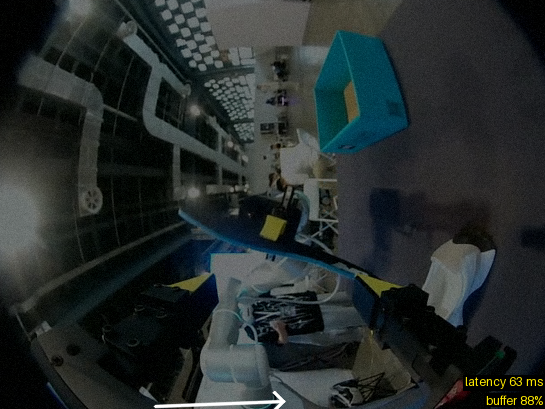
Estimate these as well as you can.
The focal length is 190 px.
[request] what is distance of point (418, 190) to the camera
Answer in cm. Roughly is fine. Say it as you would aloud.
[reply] thirty-four centimetres
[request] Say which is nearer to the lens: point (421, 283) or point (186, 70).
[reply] point (421, 283)
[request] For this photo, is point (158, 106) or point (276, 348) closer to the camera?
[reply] point (276, 348)
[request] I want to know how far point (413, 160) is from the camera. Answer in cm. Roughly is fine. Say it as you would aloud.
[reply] thirty-five centimetres
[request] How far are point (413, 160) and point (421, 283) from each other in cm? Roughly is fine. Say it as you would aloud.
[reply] twenty-nine centimetres
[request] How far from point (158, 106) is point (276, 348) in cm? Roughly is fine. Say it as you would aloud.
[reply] six hundred ninety centimetres
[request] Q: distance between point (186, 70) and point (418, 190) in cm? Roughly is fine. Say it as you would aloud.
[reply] eight hundred one centimetres
